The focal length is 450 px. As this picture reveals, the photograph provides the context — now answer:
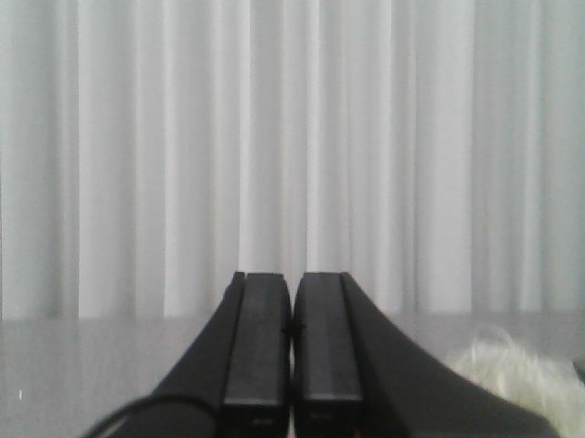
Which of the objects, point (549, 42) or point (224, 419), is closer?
point (224, 419)

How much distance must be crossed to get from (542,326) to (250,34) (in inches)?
27.37

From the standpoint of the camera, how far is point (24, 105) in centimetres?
79.2

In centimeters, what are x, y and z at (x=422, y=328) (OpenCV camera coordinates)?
(21.1, 21.3, 73.4)

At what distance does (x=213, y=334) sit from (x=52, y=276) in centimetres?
86.6

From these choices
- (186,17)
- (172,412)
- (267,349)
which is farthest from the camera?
(186,17)

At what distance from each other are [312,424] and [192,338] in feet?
2.209

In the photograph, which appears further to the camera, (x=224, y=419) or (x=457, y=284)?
(x=457, y=284)

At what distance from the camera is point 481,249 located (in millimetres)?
850

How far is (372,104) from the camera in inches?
32.18

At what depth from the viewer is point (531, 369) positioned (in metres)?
0.364

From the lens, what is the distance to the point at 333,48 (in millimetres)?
803

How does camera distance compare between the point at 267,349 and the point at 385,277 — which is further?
the point at 385,277

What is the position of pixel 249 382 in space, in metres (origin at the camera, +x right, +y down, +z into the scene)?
(-0.007, 0.031, 0.076)

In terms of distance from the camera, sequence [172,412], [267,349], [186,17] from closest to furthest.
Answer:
[172,412]
[267,349]
[186,17]

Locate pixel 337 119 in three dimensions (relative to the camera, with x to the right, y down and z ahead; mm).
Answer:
(81, -145, 814)

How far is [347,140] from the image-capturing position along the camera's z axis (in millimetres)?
822

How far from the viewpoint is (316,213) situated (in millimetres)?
816

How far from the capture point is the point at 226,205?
82.6 centimetres

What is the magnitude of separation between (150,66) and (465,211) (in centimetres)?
62.7

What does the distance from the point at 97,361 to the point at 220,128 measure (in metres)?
0.428

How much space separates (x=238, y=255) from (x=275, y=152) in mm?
200

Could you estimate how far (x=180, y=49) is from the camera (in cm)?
79.6
